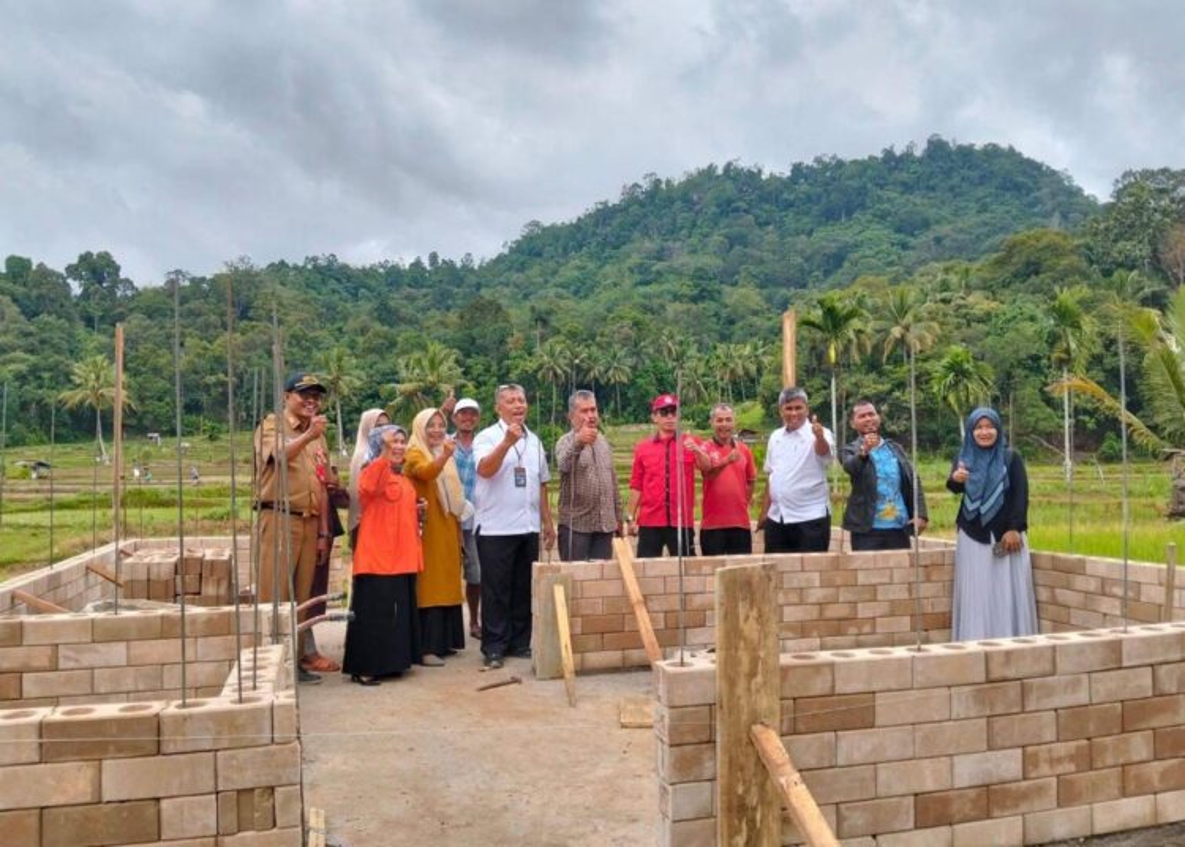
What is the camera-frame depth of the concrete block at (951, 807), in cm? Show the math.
Edge pixels: (914, 811), (989, 803)
Physical size across the view ≈ 25.6 cm
Size in the image = √((989 - 914)² + (811 - 803)²) = 75 px
Focal length ≈ 1040 px
Depth = focal length × physical size / size in the image = 1040 × 25.6 / 75 = 355.0 cm
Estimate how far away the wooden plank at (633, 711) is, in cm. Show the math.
Edge pixels: (617, 713), (654, 713)
Physical size across the view ≈ 18.0 cm
Size in the image = 654 - 617 = 37 px
Depth = focal length × physical size / size in the image = 1040 × 18.0 / 37 = 505.9 cm
